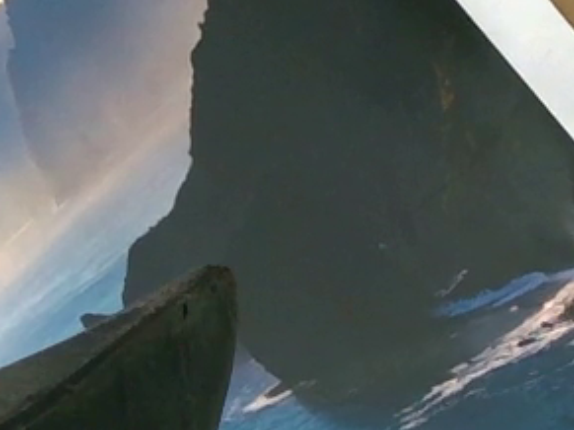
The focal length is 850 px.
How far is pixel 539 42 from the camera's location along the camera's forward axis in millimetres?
171

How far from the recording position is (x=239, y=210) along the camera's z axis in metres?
0.24

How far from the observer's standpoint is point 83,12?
0.743 ft

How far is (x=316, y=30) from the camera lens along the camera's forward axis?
197mm

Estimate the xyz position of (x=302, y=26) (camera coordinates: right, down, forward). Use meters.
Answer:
(0.004, -0.043, 0.198)

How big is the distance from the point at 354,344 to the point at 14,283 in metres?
0.12

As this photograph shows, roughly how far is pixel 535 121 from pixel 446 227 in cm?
3.9

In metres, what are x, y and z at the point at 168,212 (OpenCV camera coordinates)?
(-0.031, -0.001, 0.252)

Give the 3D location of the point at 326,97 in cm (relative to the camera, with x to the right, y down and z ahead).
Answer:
(1.0, -2.8, 20.5)

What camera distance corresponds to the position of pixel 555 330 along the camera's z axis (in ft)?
0.69

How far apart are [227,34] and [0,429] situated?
0.14 meters

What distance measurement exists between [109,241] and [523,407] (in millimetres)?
130

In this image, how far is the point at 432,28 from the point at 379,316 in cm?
8.7

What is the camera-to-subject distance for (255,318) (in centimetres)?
25.9

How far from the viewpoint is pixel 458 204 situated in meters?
0.20

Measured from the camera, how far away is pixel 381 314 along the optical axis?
23.4 cm

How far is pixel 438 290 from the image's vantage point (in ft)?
0.72
